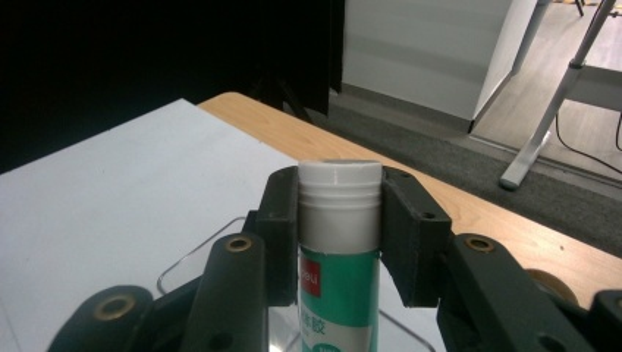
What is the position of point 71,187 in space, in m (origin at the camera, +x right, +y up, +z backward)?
(-0.282, -0.013, -0.372)

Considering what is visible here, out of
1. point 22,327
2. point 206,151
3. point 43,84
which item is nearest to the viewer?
point 22,327

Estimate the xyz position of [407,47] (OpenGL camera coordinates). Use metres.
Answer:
(0.469, 0.621, -1.542)

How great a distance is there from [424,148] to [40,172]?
4.643 ft

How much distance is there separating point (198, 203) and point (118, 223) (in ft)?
0.27

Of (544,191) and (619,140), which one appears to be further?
(619,140)

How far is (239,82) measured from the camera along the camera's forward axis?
4.329 ft

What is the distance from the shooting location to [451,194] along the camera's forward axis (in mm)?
372

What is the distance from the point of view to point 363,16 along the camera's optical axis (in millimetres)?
1598

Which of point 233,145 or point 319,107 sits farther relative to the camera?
point 319,107

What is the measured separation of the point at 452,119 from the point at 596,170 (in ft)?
2.02

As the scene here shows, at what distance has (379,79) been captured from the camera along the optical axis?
175.0 centimetres

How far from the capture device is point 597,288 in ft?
0.91

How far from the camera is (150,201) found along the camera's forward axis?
0.35 meters

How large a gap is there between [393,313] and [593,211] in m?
1.35

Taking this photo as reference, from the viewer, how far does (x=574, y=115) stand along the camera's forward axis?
65.90 inches

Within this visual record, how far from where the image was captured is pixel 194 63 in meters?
1.10
